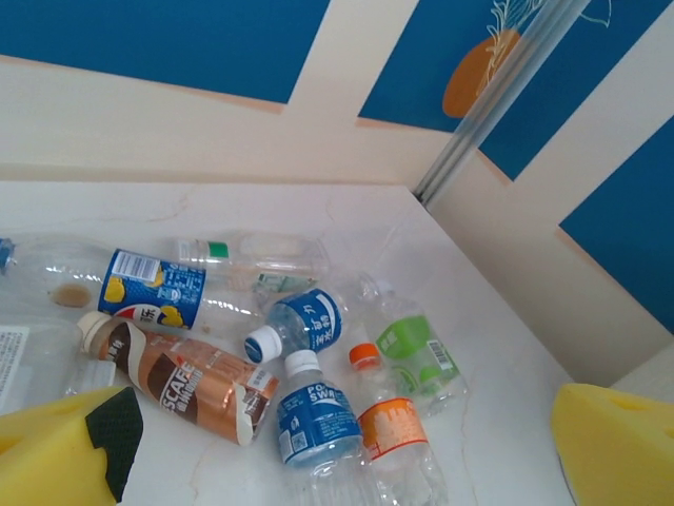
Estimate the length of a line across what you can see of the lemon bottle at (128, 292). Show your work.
Real size ≈ 5.3 cm
Edge pixels: (125, 316), (134, 253)
Apparent size = √((134 − 125)² + (316 − 253)²) = 64 px
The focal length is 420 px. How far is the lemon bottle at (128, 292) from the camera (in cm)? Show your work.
Distance from the camera = focal length × real size / apparent size = 420 × 5.3 / 64 = 34.8 cm
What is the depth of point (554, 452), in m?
0.493
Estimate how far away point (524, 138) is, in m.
0.717
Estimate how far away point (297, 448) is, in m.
0.314
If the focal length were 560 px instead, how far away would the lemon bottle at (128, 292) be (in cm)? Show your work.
Distance from the camera = focal length × real size / apparent size = 560 × 5.3 / 64 = 46.4 cm
